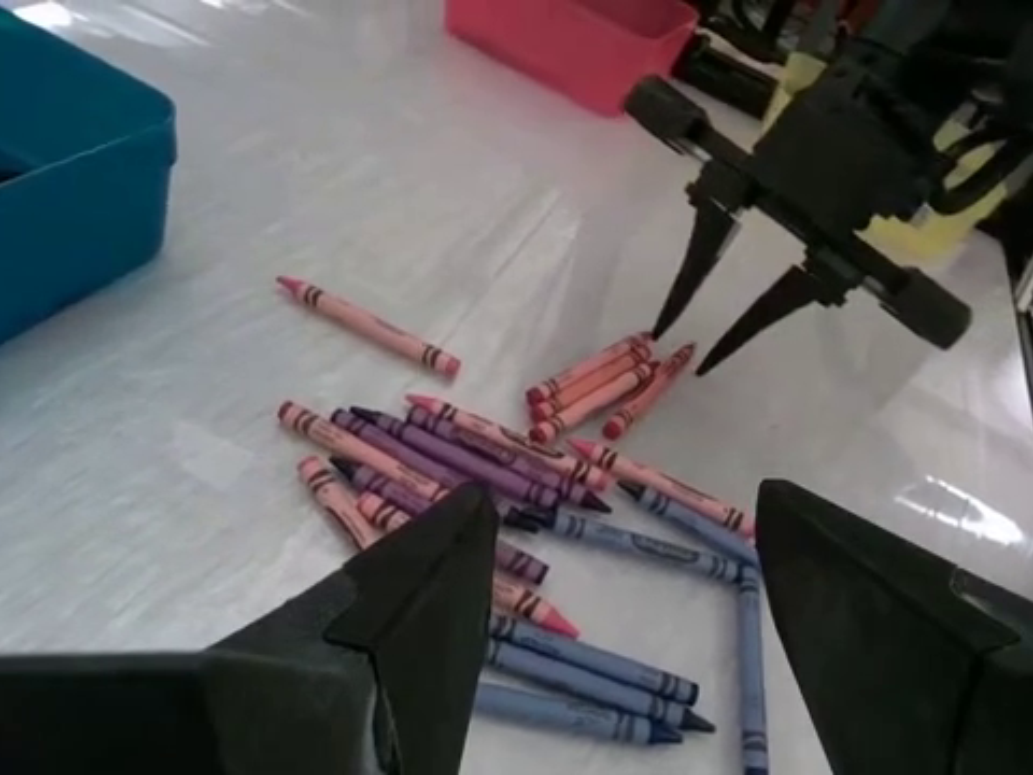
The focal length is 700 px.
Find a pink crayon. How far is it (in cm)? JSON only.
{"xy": [356, 319], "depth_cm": 31.7}
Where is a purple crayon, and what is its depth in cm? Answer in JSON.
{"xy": [543, 496], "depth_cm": 28.0}
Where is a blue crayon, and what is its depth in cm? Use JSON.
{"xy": [543, 642], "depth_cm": 23.5}
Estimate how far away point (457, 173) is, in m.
0.44
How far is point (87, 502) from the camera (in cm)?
22.8
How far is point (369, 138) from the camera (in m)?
0.44
